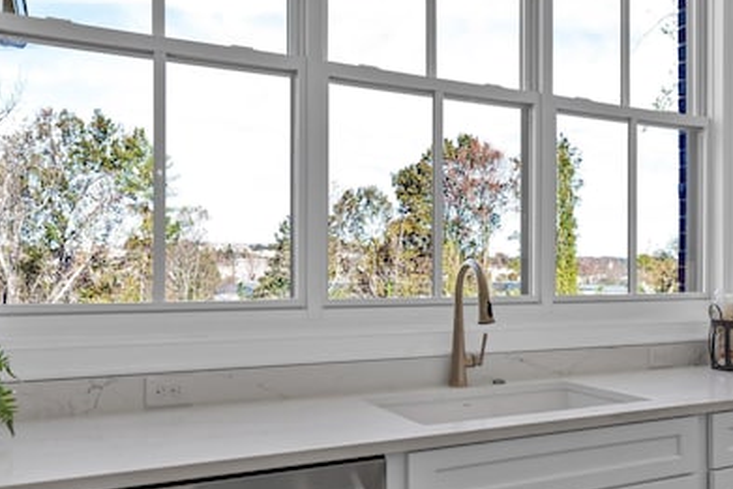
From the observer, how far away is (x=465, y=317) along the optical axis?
2.28 metres

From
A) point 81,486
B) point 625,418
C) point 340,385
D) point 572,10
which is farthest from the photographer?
point 572,10

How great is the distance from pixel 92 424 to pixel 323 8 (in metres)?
1.35

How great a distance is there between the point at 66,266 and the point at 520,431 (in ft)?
4.13

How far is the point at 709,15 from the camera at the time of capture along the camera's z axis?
2806 mm

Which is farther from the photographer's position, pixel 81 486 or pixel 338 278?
pixel 338 278

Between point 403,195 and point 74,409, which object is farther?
point 403,195

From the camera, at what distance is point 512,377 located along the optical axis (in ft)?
7.42

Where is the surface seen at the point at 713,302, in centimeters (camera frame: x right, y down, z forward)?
(130, 22, 250)

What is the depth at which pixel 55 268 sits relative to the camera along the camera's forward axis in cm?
192

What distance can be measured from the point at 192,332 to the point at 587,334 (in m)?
1.34

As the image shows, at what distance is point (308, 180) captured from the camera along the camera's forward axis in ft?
7.02

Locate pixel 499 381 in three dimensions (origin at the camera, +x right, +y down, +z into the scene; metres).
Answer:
(0.44, 0.45, 2.24)

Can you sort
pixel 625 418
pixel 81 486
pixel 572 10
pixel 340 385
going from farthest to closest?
pixel 572 10
pixel 340 385
pixel 625 418
pixel 81 486

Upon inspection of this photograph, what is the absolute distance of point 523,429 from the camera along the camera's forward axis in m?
1.60

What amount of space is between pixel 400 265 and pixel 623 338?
34.7 inches

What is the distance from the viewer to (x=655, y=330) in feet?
8.25

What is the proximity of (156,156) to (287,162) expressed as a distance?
0.38 meters

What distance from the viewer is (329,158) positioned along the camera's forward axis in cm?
221

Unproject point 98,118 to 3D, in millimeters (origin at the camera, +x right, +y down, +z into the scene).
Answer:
(-718, -335, 1989)

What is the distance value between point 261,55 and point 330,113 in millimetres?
267

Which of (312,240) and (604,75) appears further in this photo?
(604,75)

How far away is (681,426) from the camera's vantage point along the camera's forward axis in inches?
71.0
